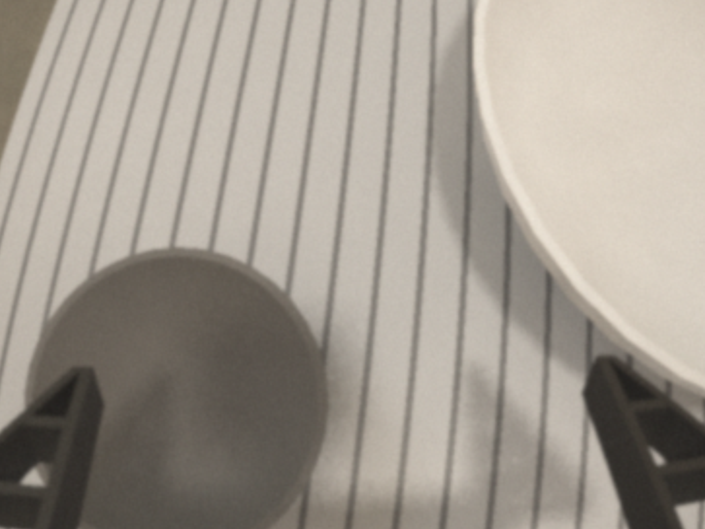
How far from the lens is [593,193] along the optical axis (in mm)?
227

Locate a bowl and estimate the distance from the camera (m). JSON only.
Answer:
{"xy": [189, 401], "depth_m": 0.215}

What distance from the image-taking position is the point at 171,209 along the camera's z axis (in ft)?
0.788

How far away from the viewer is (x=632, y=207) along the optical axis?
0.743ft

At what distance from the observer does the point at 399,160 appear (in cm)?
24.1

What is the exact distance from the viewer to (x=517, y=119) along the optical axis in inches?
8.43

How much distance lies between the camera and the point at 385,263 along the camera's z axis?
0.754 ft

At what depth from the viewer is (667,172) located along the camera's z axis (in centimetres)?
23.0
